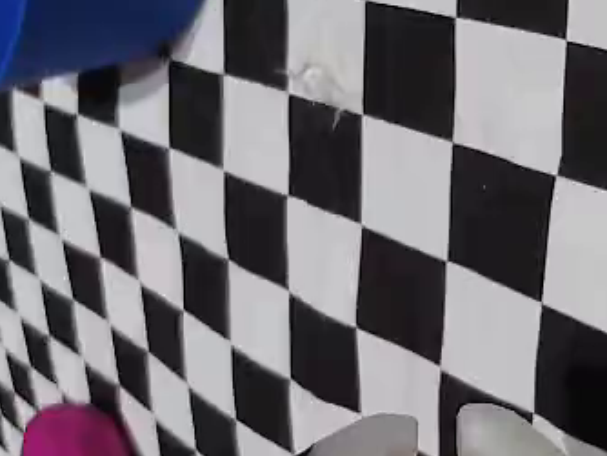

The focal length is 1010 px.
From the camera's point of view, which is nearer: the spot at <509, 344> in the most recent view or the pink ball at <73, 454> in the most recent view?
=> spot at <509, 344> in the most recent view
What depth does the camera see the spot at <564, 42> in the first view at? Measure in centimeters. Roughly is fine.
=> 13
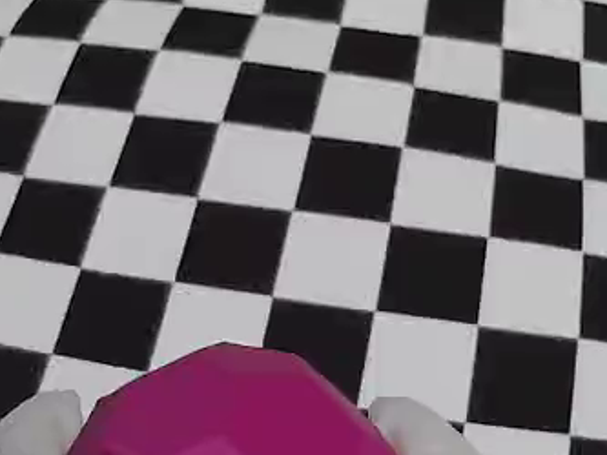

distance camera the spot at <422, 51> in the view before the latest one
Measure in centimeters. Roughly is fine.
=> 15
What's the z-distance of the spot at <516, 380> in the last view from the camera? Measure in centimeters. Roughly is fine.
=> 18
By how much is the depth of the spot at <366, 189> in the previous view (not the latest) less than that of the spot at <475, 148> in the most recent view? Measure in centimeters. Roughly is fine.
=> 4
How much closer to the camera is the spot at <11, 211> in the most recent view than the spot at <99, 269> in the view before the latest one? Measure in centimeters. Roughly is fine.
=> 5
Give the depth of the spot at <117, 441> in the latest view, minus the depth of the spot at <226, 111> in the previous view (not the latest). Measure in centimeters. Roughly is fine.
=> -10
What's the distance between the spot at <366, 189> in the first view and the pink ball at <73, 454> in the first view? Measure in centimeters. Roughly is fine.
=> 14
